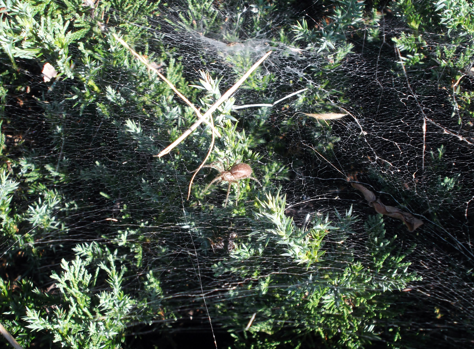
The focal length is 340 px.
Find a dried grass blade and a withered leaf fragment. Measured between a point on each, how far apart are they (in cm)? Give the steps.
Dried grass blade: at (214, 106), depth ≈ 13.3 cm
Withered leaf fragment: at (388, 209), depth ≈ 14.2 cm
Offset across the image ≈ 8.3 cm
Depth offset = 14.2 - 13.3 = 0.9 cm
Straight-line distance = √(offset across the image² + depth offset²) = √(8.3² + 0.9²) = 8.3 cm
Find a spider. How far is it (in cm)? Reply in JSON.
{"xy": [231, 176], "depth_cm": 13.7}
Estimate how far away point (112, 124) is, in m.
0.166
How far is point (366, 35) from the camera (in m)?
0.180
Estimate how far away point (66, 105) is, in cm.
17.3
